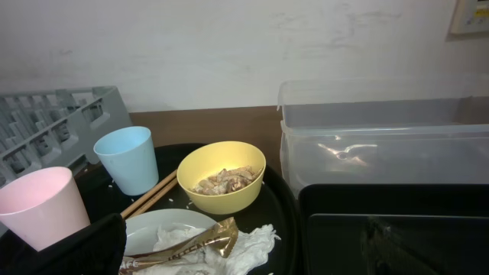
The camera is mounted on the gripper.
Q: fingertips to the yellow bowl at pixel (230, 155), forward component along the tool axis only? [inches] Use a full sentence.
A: The axial distance from the jaws to the yellow bowl is 10.4 inches.
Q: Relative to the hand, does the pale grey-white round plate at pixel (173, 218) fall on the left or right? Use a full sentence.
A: Horizontally, the pale grey-white round plate is offset from the gripper to the left.
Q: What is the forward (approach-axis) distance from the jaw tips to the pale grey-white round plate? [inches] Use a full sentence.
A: The pale grey-white round plate lies ahead of the gripper tips, along the gripper axis, by 6.4 inches.
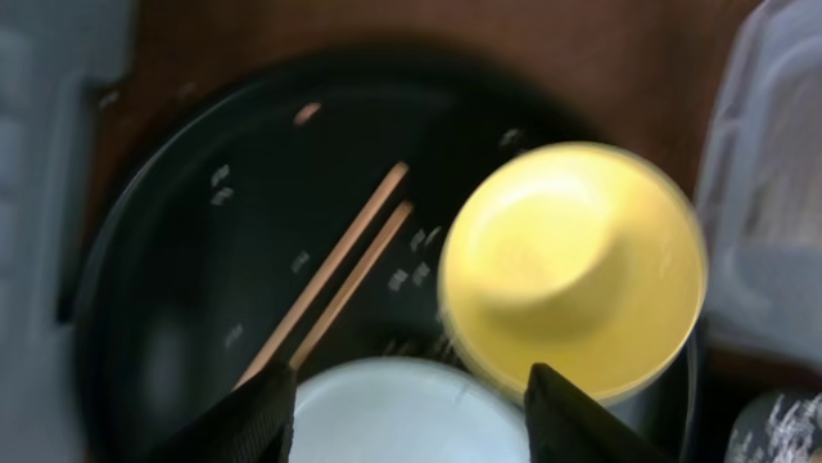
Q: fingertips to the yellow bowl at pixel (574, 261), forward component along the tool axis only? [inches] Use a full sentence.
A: The axial distance from the jaws to the yellow bowl is 5.0 inches.
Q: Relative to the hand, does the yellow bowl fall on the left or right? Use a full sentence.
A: Horizontally, the yellow bowl is offset from the gripper to the right.
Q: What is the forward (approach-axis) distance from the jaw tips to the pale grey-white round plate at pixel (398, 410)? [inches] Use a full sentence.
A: The pale grey-white round plate lies ahead of the gripper tips, along the gripper axis, by 4.2 inches.
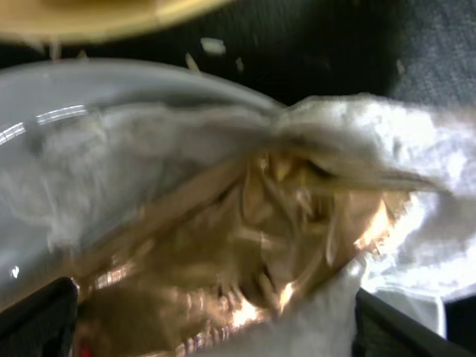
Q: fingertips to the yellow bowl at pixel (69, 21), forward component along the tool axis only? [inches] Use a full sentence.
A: The axial distance from the jaws to the yellow bowl is 0.8 inches.
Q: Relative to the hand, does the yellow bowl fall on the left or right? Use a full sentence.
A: Horizontally, the yellow bowl is offset from the gripper to the left.
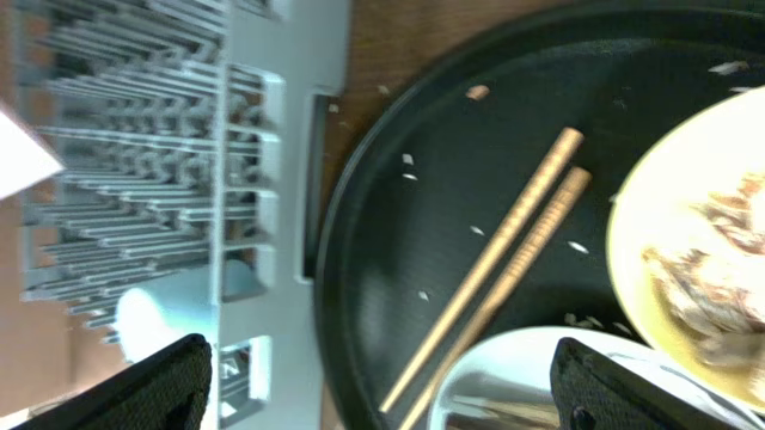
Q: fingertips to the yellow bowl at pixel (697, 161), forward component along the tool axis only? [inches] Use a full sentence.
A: The axial distance from the jaws to the yellow bowl is 3.4 inches.
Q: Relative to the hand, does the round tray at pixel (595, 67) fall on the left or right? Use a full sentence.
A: Horizontally, the round tray at pixel (595, 67) is offset from the gripper to the right.
